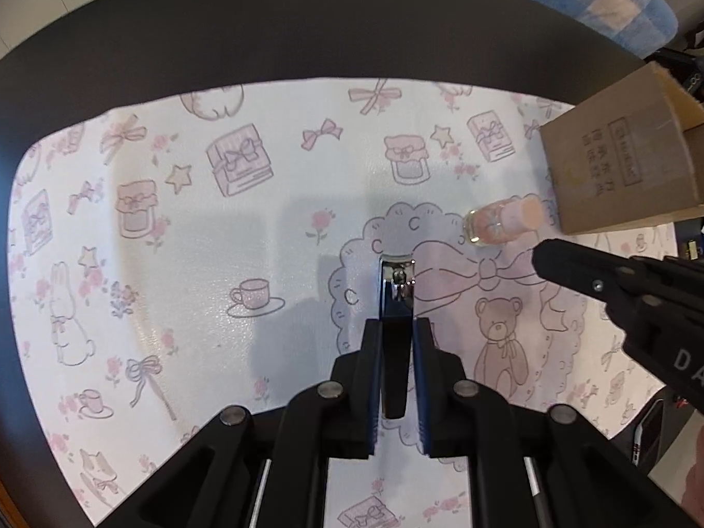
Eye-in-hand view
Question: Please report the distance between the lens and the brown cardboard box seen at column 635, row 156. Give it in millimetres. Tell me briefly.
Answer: It's about 173 millimeters away.

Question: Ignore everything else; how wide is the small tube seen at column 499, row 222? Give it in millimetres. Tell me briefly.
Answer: About 26 millimeters, judging by the image.

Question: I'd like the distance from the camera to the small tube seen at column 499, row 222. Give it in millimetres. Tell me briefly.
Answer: 193 millimeters from the camera.

